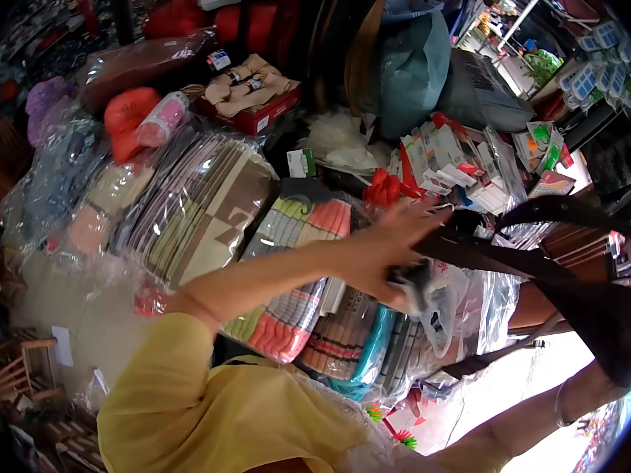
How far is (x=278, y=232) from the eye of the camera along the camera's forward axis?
0.476 m

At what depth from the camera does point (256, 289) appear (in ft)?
0.955

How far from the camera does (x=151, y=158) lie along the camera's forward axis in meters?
0.451

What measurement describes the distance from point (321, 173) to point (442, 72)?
48.7 cm

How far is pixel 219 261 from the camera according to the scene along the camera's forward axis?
0.434 meters

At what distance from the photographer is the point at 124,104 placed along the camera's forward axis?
16.42 inches

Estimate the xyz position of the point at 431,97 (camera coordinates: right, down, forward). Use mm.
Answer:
(309, -362, 506)

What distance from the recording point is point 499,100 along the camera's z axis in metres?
0.522

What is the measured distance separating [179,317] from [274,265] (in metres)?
0.131

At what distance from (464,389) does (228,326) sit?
0.699m

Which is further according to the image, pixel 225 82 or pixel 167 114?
pixel 225 82

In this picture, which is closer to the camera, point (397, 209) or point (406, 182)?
point (397, 209)

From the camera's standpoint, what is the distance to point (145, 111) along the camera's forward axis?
439 mm

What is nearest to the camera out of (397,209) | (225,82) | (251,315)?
(397,209)

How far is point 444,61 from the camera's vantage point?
510mm

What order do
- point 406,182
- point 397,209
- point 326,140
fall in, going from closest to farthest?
1. point 397,209
2. point 406,182
3. point 326,140

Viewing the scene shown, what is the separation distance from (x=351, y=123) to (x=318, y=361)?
30.23 inches

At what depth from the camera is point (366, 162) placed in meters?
0.746

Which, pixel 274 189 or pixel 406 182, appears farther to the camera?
pixel 406 182

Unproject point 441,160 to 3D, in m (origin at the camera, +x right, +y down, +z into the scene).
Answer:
(0.340, -0.202, 0.563)

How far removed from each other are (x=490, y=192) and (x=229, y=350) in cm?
82.6

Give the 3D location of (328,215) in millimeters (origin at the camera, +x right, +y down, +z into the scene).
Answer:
(27, -43, 497)

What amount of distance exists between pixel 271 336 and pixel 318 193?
28.6cm
